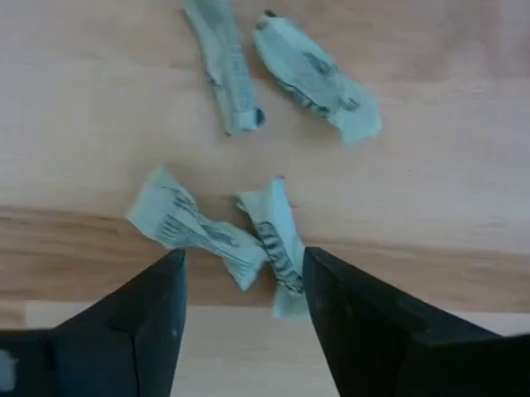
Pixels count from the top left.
max dimension of the pale green sachet at (304, 67) ... 5.5 cm
depth reading for the pale green sachet at (304, 67) ... 12.6 cm
width (the pale green sachet at (304, 67)) ... 1.9 cm
